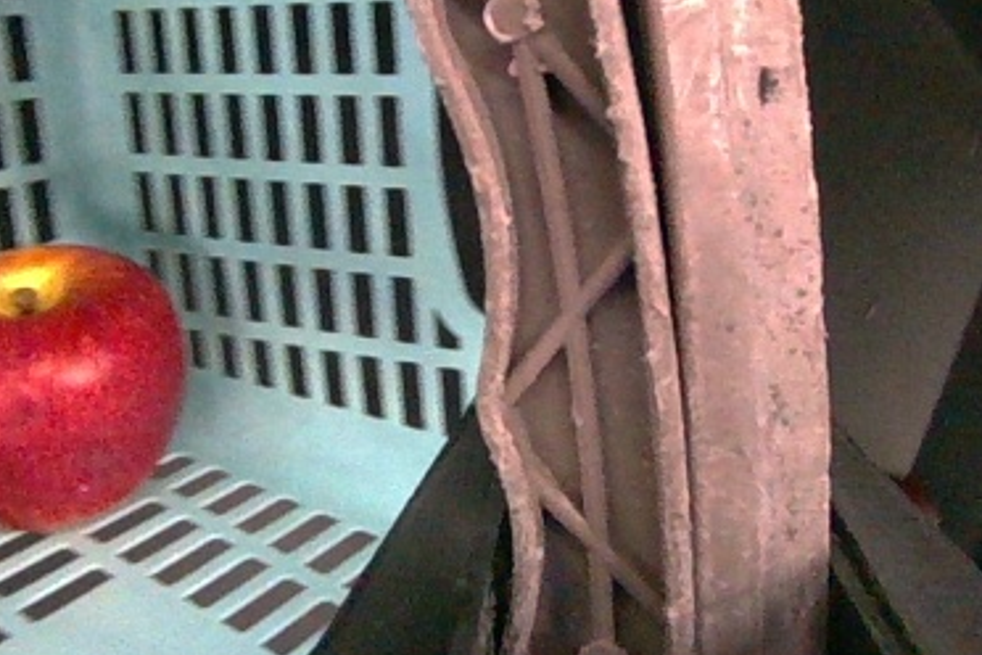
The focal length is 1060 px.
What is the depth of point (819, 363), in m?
0.074
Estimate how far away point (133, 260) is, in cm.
32.9
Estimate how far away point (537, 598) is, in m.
0.074
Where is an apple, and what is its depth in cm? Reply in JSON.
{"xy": [32, 368], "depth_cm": 28.9}
